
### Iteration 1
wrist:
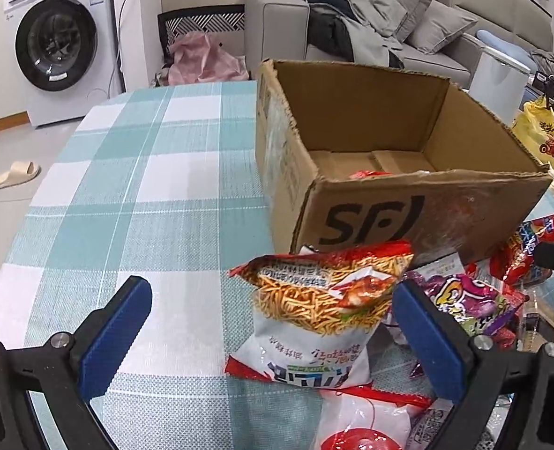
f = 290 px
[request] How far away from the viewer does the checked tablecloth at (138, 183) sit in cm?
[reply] Around 33.0 centimetres.
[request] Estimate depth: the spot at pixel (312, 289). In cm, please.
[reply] Around 15.4 centimetres.
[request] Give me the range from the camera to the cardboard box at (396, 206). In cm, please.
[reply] Around 17.0 centimetres.
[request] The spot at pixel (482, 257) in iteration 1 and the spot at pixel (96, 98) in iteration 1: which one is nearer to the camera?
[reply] The spot at pixel (482, 257) in iteration 1.
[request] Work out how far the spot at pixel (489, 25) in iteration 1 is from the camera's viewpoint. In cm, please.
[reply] Around 168.2 centimetres.

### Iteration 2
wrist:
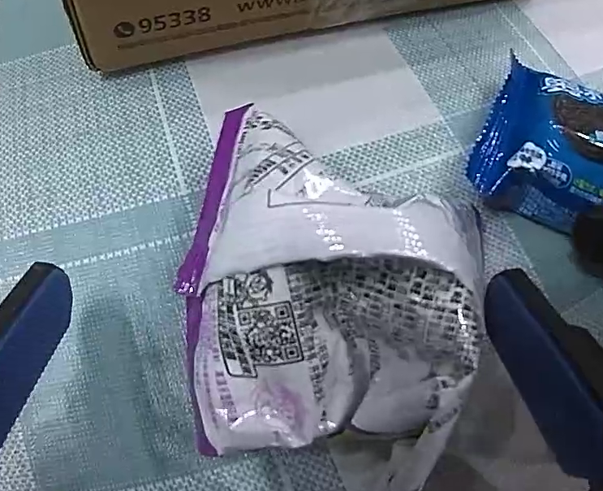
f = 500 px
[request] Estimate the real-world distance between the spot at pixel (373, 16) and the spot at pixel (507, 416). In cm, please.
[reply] Around 19.0 centimetres.
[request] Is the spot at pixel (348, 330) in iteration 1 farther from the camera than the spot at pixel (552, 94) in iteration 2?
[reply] No.
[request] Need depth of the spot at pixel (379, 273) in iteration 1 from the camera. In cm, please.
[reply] Around 15.7 centimetres.
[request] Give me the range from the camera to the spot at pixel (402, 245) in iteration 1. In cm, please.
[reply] Around 16.9 centimetres.
